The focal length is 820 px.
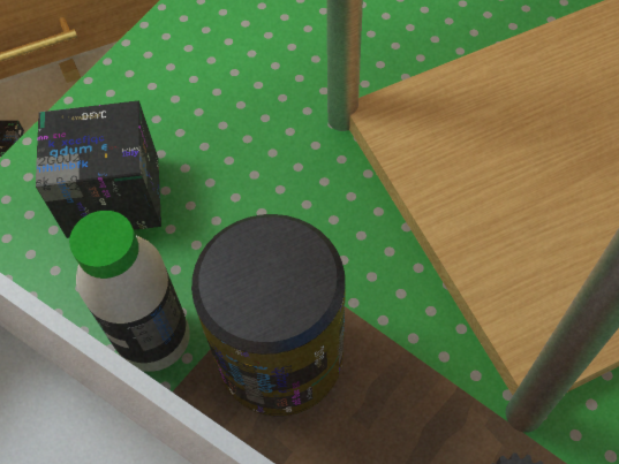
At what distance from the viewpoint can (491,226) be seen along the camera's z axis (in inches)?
19.96

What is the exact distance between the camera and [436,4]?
62.0cm

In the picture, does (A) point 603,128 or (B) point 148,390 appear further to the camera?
(A) point 603,128

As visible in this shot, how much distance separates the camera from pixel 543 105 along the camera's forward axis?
1.806ft

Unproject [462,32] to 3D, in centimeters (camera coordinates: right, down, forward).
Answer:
(11.4, -14.8, 60.6)

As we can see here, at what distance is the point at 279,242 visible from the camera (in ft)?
1.311

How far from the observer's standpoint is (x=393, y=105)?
1.816 ft

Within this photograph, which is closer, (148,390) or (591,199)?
(148,390)

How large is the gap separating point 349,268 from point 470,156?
10.9cm

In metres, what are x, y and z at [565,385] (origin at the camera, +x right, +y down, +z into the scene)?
(0.121, 0.073, 0.388)

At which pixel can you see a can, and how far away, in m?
(272,311), 0.382 m

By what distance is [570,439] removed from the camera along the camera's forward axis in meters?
0.460

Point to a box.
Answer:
[98, 165]

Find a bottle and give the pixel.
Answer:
[128, 291]

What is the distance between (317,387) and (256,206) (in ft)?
0.472

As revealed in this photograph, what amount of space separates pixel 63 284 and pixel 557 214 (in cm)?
31.1

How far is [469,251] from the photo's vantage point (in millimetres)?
499

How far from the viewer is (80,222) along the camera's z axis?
15.38 inches

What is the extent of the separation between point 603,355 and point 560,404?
1.47 inches
